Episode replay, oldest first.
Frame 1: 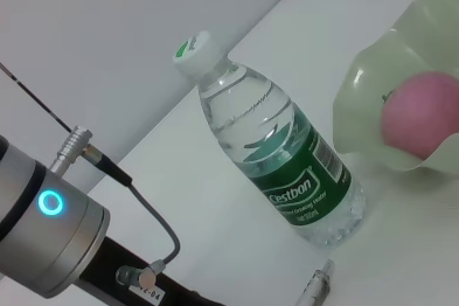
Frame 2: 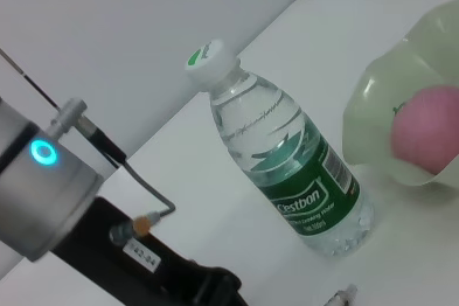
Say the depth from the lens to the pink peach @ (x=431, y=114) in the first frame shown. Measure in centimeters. 47.5
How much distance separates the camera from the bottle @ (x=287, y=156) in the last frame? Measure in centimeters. 47.0
